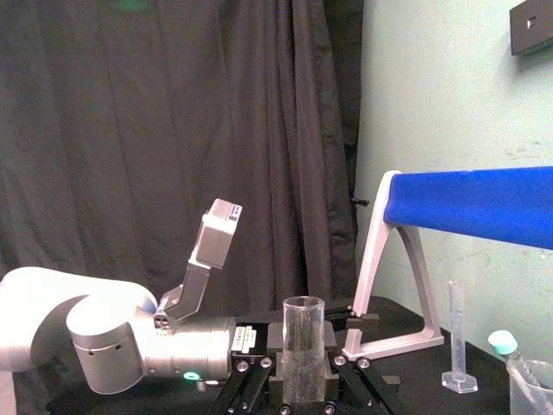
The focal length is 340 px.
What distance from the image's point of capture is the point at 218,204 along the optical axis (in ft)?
0.882

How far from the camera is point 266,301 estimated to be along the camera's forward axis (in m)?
1.063

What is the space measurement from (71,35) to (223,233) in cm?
123.1

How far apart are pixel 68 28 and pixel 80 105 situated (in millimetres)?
254

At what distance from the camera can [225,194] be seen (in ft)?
3.677

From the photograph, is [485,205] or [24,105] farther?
[24,105]

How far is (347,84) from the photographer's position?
1.121 meters

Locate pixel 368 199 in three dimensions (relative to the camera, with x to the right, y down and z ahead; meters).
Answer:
(0.326, -0.051, 1.254)

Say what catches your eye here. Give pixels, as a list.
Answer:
- tube [302,341]

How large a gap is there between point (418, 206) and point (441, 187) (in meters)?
0.041

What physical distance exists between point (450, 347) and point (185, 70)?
1065 millimetres

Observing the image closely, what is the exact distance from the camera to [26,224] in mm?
1157

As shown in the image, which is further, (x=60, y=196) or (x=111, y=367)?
(x=60, y=196)

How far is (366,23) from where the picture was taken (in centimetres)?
115.2

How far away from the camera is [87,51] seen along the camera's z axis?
1.113 metres

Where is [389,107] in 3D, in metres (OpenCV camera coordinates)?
(0.351, -0.339, 1.089)

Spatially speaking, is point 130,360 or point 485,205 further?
point 485,205

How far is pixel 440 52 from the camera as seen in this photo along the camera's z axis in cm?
86.8
